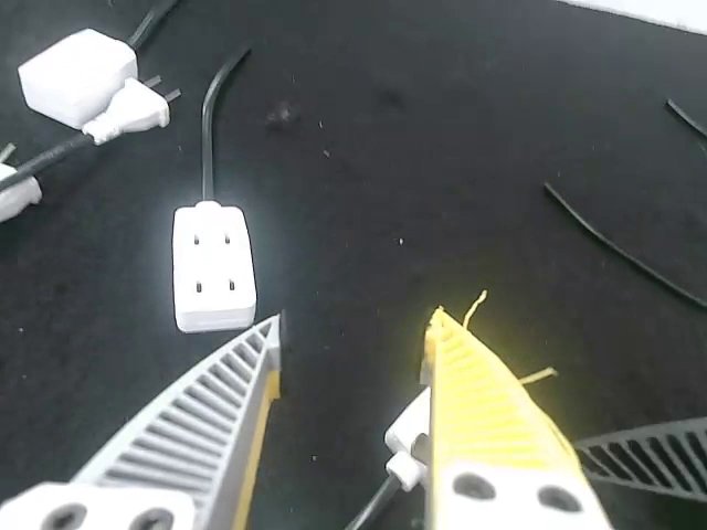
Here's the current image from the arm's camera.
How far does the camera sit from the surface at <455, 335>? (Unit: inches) 4.5 inches
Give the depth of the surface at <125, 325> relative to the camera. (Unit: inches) 7.6 inches
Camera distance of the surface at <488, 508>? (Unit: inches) 2.9 inches
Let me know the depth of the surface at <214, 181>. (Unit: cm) 24.4 centimeters
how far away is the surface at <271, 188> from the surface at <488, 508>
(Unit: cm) 20.0 centimeters
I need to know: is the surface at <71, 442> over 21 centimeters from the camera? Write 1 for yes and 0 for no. 0
